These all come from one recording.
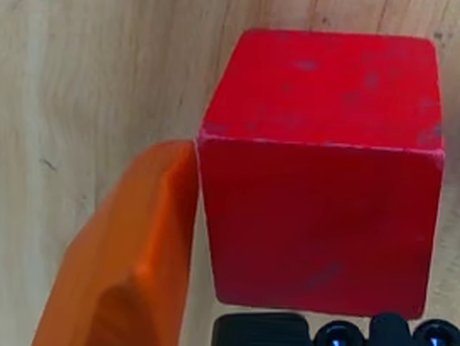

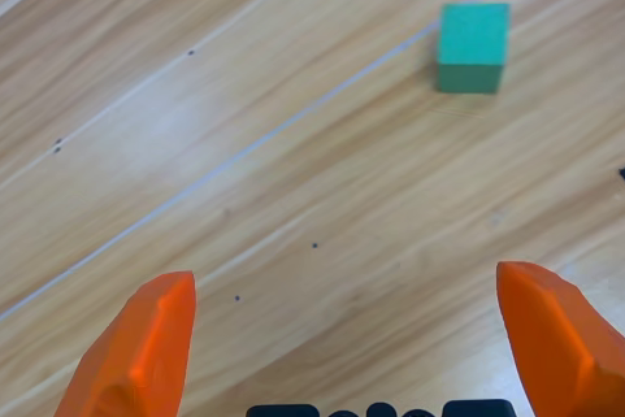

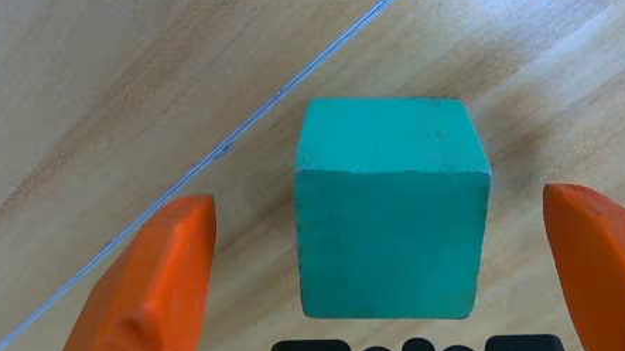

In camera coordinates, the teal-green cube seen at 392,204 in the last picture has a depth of 119 mm.
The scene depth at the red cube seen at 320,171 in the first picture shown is 104 mm.
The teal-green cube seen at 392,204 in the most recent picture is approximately 41 mm in width.
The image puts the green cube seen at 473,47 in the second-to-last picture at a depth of 308 mm.
